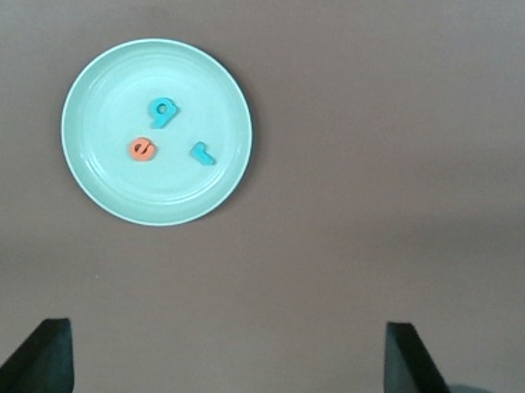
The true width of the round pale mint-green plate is 199 mm.
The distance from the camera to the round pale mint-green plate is 586 mm.
